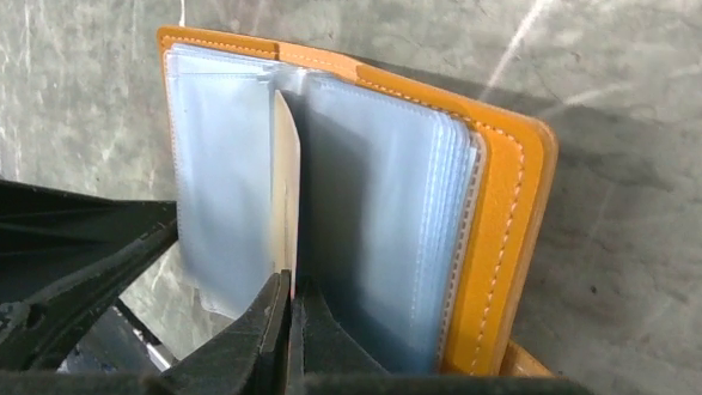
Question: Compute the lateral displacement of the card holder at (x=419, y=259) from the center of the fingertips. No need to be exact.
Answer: right: 0.03 meters

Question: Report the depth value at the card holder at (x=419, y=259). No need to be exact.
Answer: 0.11 meters

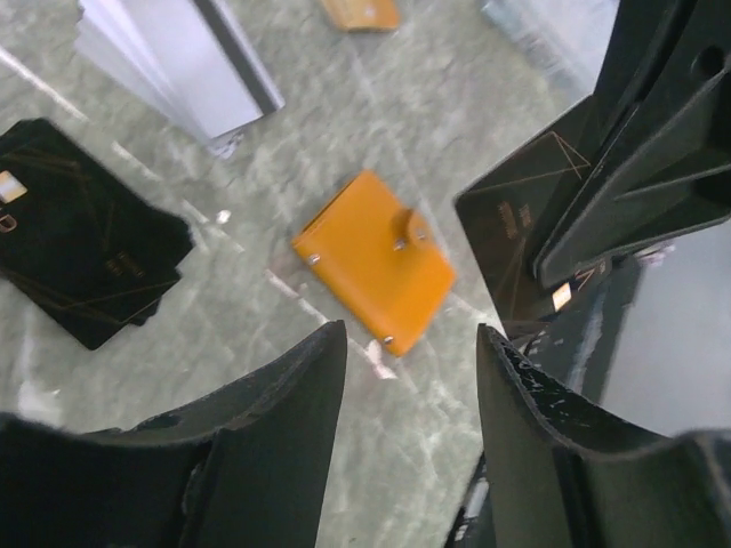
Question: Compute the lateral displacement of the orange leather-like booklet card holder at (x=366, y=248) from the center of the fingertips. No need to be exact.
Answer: left: 0.04 meters

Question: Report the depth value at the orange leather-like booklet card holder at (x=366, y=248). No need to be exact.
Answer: 0.32 meters

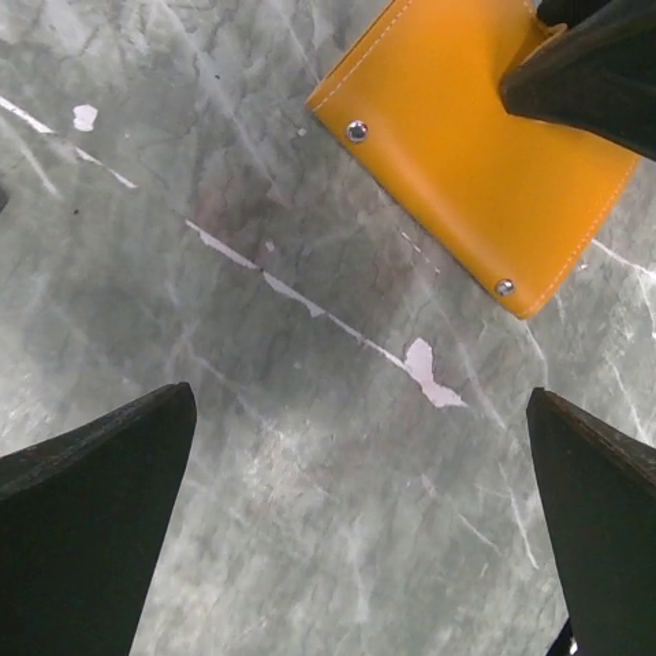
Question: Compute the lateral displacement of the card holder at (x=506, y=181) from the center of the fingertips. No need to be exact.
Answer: right: 0.05 meters

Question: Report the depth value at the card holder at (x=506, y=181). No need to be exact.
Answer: 0.20 meters

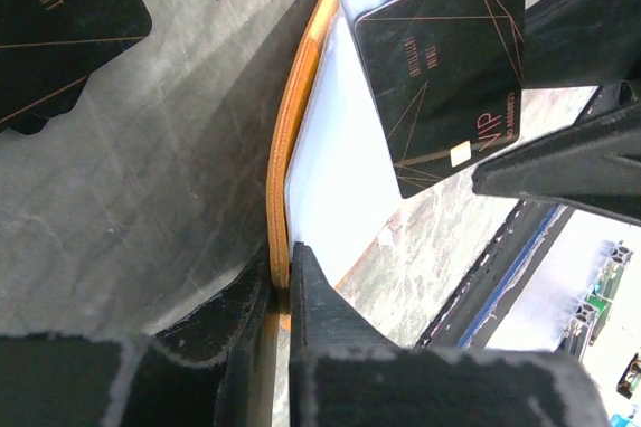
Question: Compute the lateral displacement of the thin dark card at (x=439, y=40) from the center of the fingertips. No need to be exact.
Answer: right: 0.05 meters

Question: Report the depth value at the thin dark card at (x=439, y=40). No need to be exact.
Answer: 0.14 meters

